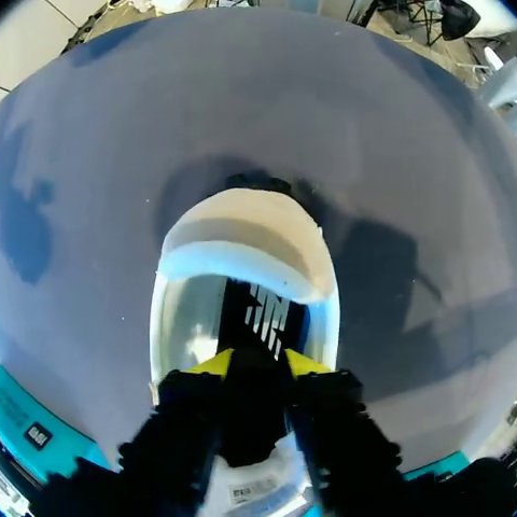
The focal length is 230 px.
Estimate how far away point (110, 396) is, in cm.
19.7
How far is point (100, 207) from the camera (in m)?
0.17
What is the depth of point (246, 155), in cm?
15.9
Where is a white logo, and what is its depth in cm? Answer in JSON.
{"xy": [269, 312], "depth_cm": 12.9}
